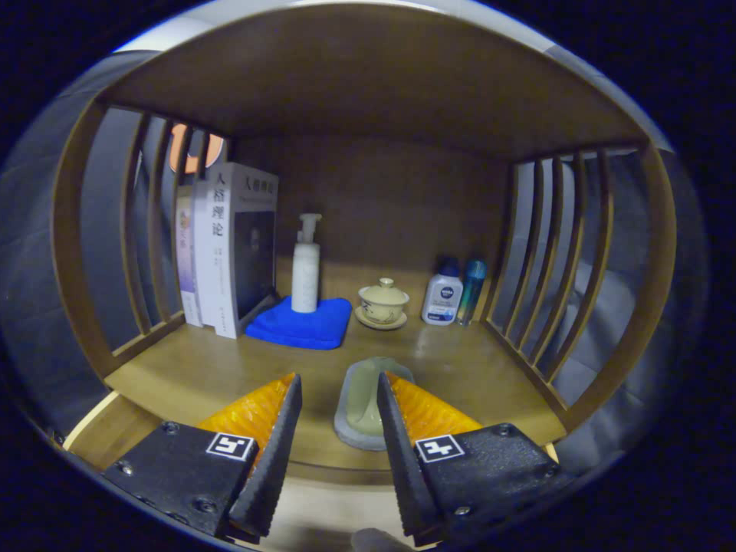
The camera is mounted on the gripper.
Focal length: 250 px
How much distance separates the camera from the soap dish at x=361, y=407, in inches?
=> It's roughly 7.3in from the lens.
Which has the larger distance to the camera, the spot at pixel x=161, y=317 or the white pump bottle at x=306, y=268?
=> The white pump bottle at x=306, y=268 is more distant.
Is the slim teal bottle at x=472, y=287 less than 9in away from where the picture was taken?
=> No.
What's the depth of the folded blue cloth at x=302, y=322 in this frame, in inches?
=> I'd estimate 14.4in.
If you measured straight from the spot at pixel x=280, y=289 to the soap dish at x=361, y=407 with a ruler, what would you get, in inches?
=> 13.6in
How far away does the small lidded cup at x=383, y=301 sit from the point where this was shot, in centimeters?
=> Its depth is about 38.8cm.
